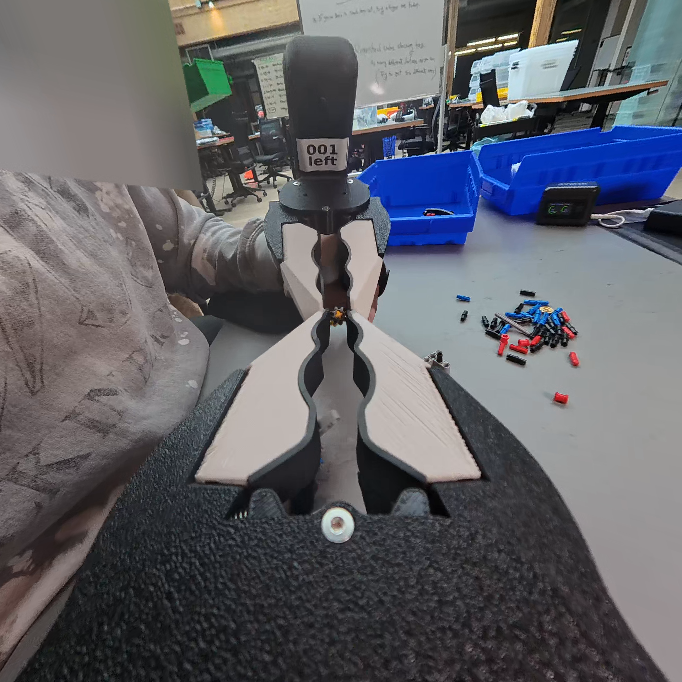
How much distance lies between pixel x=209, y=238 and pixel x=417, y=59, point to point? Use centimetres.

around 239.1 cm

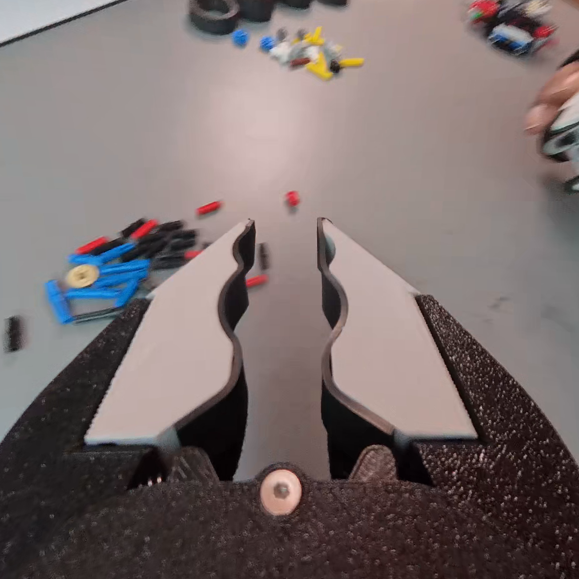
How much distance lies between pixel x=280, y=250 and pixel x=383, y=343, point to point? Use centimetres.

around 14.7 cm

